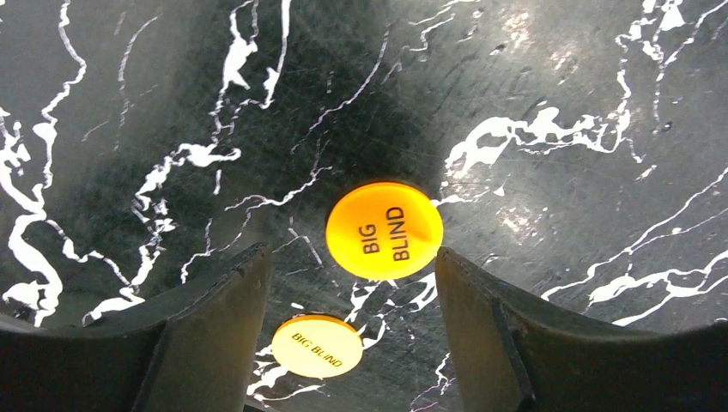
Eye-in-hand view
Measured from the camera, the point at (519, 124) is 0.133m away.
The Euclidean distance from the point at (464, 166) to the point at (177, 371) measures 0.114m.
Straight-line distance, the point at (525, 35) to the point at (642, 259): 0.120m.
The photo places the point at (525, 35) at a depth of 0.118m.
